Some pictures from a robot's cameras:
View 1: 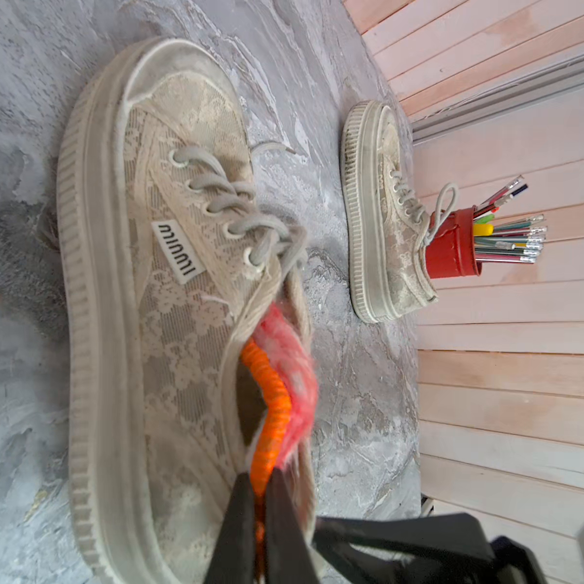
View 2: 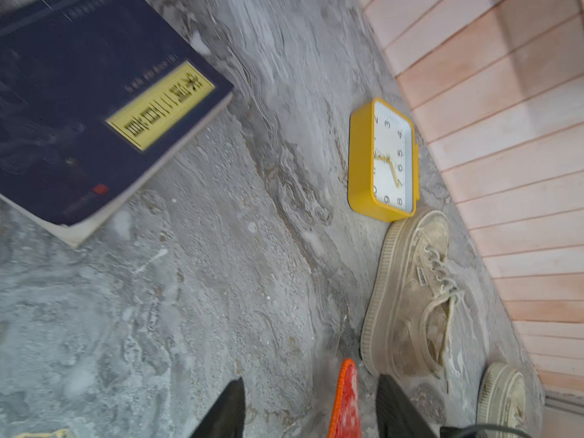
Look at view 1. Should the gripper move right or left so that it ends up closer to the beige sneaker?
Right.
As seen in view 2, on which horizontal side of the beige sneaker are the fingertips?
Left.
